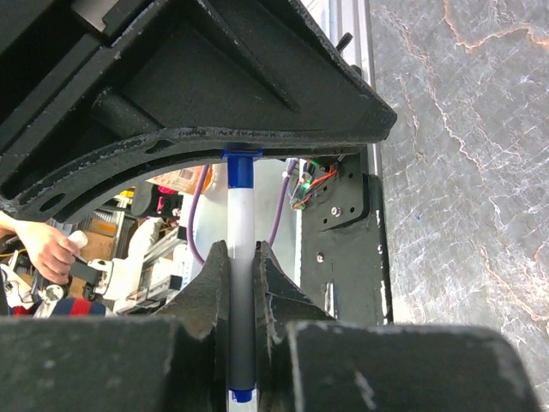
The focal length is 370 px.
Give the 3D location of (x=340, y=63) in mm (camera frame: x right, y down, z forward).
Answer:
(21, -47, 124)

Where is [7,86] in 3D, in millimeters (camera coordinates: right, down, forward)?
(-66, -30, 87)

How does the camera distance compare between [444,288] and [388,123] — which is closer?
[388,123]

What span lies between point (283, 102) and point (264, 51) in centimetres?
1.7

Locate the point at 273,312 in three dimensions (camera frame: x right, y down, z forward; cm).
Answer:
(0.0, 2.3, 7.9)

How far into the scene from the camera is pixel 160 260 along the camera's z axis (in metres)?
0.860

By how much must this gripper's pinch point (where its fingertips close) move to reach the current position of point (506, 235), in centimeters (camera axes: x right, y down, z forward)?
(17.0, 0.3, 11.3)

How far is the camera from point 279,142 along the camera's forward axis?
4.72 inches

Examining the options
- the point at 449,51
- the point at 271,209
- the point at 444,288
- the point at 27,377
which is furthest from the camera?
the point at 271,209

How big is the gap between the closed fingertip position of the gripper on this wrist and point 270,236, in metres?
0.365

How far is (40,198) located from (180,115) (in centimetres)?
4.4

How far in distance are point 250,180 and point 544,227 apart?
8.50 inches

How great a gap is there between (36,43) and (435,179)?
0.306 m

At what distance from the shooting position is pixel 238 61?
113 mm

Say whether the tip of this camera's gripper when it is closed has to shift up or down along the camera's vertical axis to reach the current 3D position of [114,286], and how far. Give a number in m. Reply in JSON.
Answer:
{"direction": "down", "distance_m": 0.189}

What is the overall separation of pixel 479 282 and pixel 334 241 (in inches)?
6.09

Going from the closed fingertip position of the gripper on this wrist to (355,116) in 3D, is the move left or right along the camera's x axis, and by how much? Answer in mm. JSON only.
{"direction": "right", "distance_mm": 39}

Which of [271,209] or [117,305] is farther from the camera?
[117,305]

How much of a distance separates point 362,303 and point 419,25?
11.32 inches

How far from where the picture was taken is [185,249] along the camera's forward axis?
2.542 feet

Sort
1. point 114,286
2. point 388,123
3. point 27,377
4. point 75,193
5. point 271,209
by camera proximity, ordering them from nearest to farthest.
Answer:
point 27,377 < point 75,193 < point 388,123 < point 271,209 < point 114,286

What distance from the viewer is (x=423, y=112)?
355mm

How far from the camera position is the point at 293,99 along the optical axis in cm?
11.9

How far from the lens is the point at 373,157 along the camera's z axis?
39.2cm

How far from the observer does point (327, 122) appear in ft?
0.403

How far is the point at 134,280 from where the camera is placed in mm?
928

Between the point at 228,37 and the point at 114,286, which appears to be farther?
the point at 114,286
